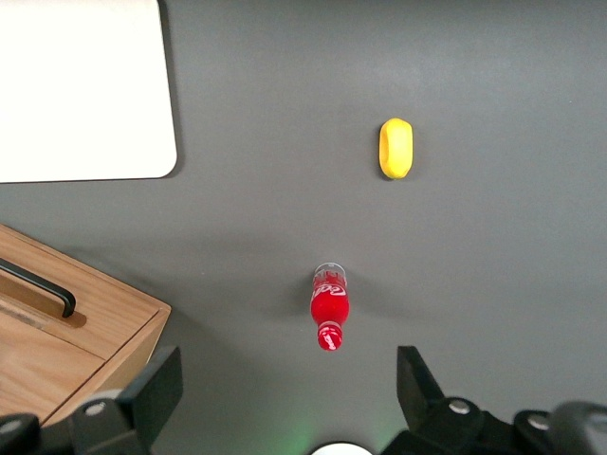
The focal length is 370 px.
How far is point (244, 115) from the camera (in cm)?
53.5
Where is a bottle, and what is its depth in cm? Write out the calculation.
Position in the image: (329, 305)
Edge pixels: (311, 306), (348, 306)
Size in pixels = 348 - 311 = 37 px
Real size ≈ 4.8 cm
Distance from the camera = focal length * real size / size in pixels = 370 * 4.8 / 37 = 48.0 cm
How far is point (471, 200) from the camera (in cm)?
55.1
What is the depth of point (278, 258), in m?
0.588
